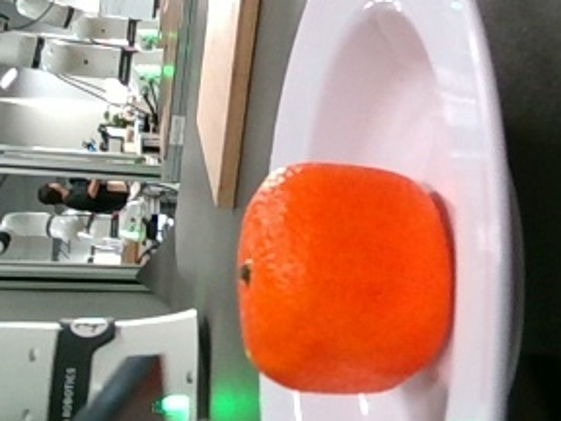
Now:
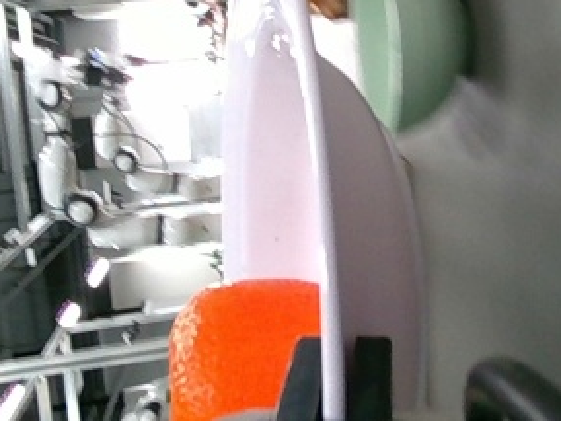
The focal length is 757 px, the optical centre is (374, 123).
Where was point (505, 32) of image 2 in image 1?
out of view
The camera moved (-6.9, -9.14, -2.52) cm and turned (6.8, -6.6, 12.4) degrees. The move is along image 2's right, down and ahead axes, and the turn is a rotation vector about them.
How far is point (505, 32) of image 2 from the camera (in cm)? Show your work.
Same point in image 1: out of view, so can't triangulate
Estimated depth ≈ 43.2 cm
